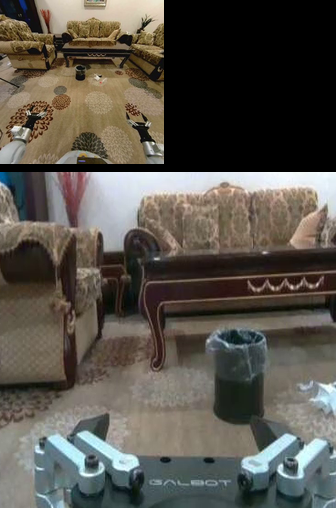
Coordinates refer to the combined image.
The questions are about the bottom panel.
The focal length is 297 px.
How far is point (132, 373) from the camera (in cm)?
175.2
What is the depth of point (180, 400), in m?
1.43
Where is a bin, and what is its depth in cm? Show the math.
Location: (238, 373)
Endpoints: (214, 376), (264, 376)
Span in pixels = 264 - 214 = 50 px
Real span ≈ 20.5 cm
Depth = focal length * real span / span in pixels = 297 * 20.5 / 50 = 121.8 cm
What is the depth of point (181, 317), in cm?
280.4
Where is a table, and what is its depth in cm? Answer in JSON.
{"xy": [280, 276], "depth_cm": 169.3}
